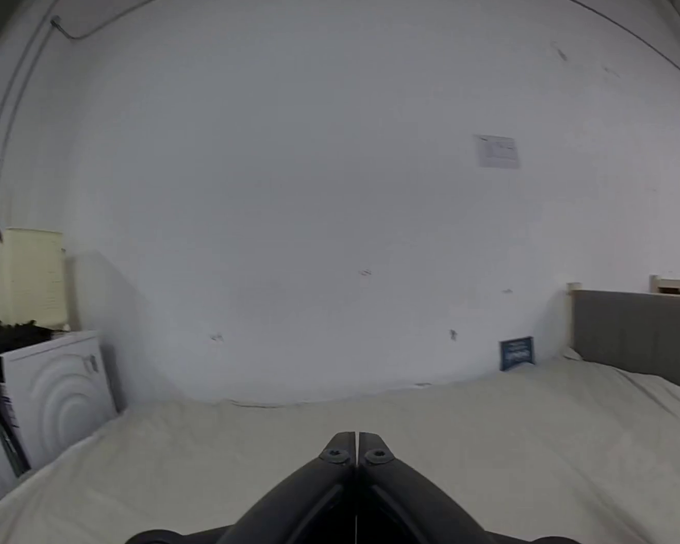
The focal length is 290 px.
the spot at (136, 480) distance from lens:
48.0 cm
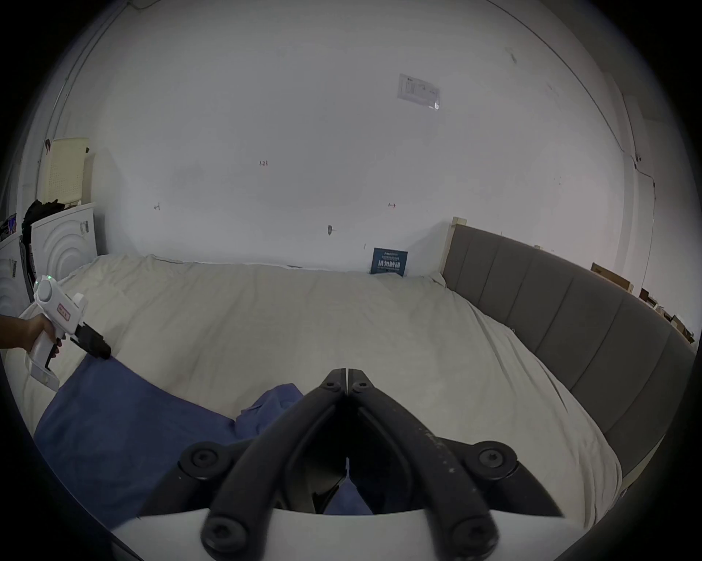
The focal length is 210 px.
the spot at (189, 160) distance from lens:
70.7 cm
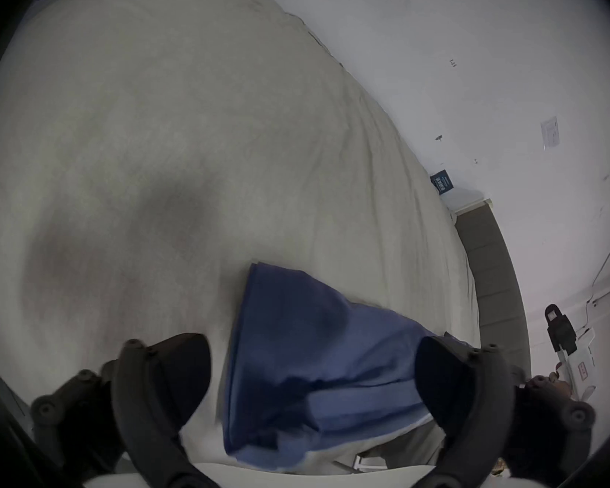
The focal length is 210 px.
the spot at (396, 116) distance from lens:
89.6 cm
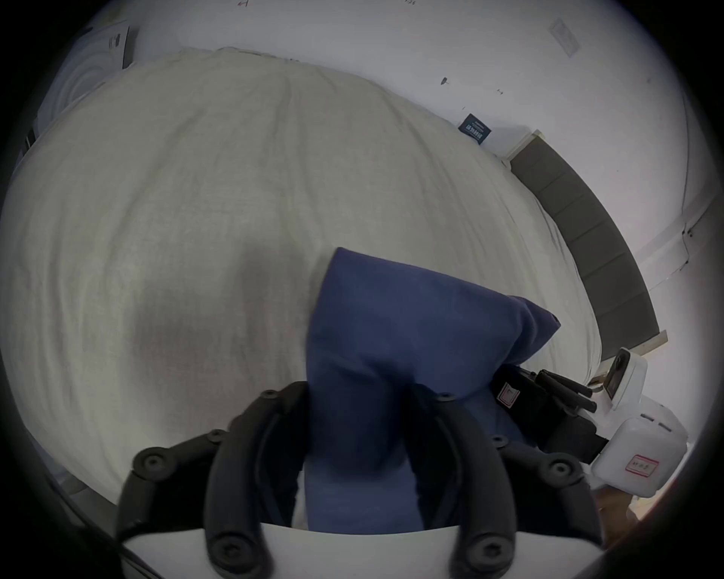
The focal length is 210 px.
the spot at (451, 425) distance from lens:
6.7 cm
